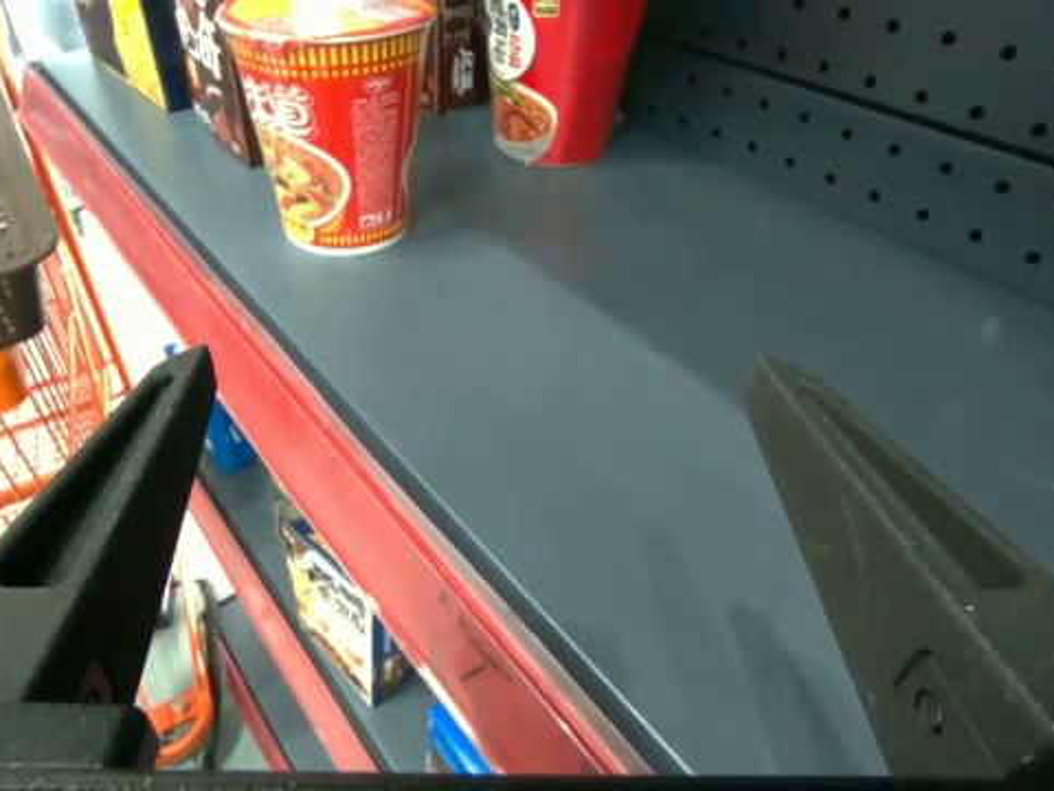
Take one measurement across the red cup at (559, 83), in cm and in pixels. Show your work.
Physical size ≈ 7.7 cm
Edge pixels: (492, 83), (622, 83)
Size in the image = 622 − 492 = 130 px
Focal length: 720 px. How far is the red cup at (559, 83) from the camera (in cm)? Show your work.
Depth = focal length × physical size / size in the image = 720 × 7.7 / 130 = 42.6 cm
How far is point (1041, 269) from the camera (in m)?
0.34
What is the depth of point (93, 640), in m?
0.08
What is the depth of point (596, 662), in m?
0.22
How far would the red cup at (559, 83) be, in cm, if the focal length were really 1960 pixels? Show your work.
Depth = focal length × physical size / size in the image = 1960 × 7.7 / 130 = 116.1 cm
